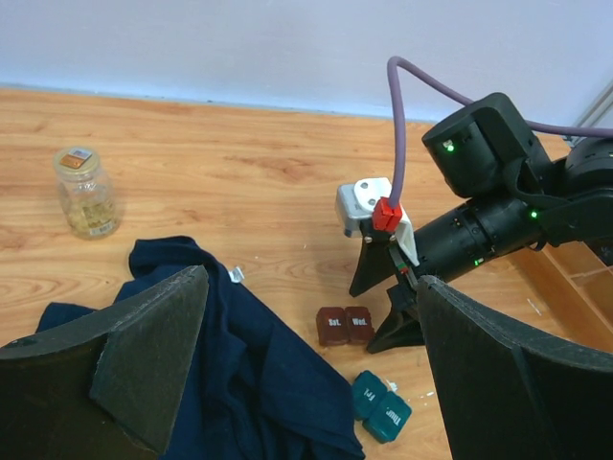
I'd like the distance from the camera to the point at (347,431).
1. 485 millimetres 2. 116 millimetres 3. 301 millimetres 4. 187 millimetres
3
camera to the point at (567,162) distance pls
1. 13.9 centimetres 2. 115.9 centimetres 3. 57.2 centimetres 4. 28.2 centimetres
4
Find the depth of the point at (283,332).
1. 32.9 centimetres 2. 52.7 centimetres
1
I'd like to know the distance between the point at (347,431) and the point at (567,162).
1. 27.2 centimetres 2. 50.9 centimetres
1
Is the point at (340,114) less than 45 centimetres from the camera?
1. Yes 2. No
2
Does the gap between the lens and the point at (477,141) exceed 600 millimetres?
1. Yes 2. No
2
